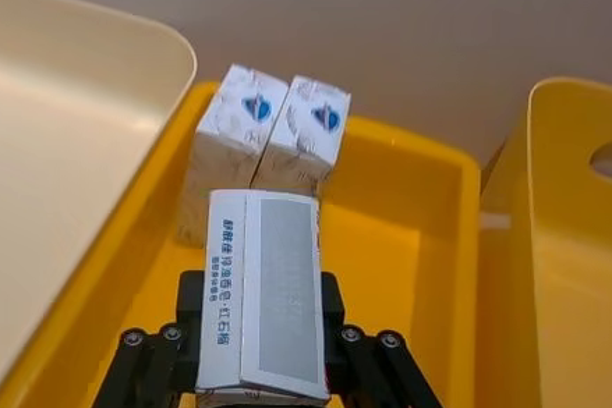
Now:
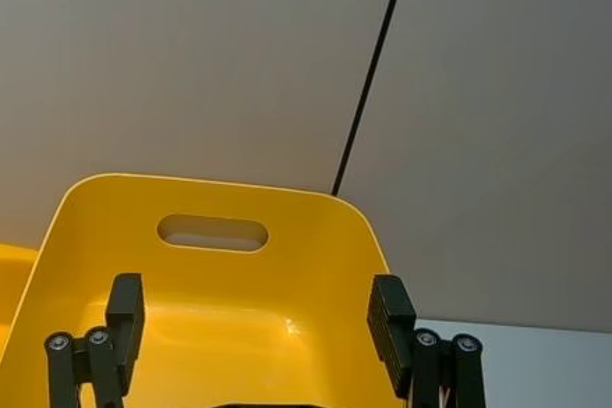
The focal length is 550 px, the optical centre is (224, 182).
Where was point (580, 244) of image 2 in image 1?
out of view
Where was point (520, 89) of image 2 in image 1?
out of view
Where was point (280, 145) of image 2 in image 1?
out of view
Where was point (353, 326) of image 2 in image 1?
out of view
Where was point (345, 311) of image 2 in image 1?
out of view
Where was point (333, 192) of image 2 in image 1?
out of view
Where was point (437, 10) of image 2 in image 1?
out of view
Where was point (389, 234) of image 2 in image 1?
out of view
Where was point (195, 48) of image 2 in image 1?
out of view
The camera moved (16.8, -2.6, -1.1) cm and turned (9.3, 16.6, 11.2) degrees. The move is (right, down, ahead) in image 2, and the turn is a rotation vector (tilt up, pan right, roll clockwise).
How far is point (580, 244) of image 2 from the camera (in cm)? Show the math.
In image 1: out of view, so can't triangulate
Estimated depth ≈ 41.6 cm
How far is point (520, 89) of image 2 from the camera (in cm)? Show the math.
In image 1: out of view, so can't triangulate
Estimated depth ≈ 33.8 cm
